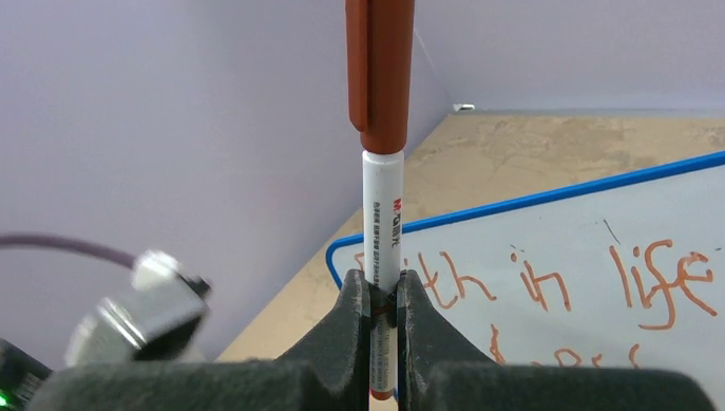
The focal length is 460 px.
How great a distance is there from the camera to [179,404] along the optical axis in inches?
1.30

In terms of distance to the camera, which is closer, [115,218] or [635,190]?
[635,190]

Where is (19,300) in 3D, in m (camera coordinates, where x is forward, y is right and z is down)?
(0.607, -0.442, 0.123)

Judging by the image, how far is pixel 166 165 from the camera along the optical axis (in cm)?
67.8

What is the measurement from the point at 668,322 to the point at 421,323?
242mm

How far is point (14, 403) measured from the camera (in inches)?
8.31

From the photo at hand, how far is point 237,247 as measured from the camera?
0.753m

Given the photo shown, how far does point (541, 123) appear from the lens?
0.718 meters

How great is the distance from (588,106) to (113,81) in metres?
0.683

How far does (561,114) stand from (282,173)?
46.2cm

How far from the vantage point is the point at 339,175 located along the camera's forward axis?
834 millimetres

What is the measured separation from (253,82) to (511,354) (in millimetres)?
571

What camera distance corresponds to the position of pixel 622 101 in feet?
2.134

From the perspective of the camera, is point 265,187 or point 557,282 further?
point 265,187

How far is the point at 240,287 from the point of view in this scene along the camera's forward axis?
76.5 cm

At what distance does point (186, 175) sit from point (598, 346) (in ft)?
1.957

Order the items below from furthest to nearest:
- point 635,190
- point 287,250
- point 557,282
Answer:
point 287,250 > point 557,282 > point 635,190

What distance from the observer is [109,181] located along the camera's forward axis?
64.2 cm

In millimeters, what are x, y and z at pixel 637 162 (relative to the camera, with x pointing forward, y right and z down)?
(543, 338, -53)

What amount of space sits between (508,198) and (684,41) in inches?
10.96

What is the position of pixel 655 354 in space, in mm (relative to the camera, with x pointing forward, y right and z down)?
(274, 187, 95)

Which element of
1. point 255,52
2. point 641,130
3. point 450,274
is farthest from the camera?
point 255,52

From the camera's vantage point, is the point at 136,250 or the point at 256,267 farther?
the point at 256,267
